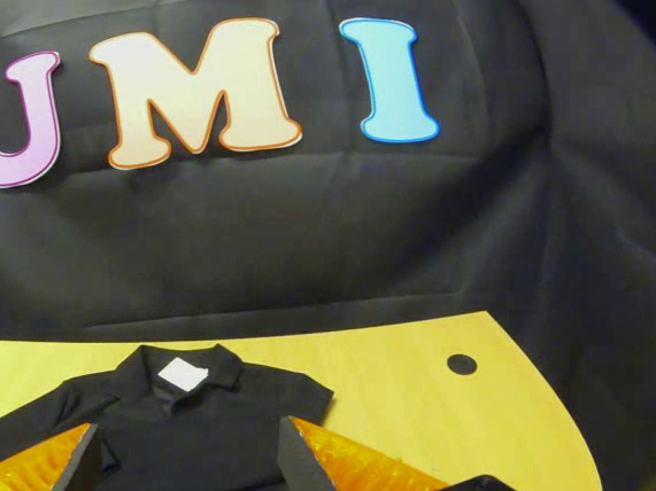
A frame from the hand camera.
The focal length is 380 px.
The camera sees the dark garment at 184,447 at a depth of 32.6 centimeters.
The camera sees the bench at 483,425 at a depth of 39.3 centimeters.
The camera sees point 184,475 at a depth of 28.3 centimeters.
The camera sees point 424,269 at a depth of 79.4 centimeters.
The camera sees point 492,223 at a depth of 79.2 centimeters.
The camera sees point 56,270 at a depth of 61.0 centimeters.
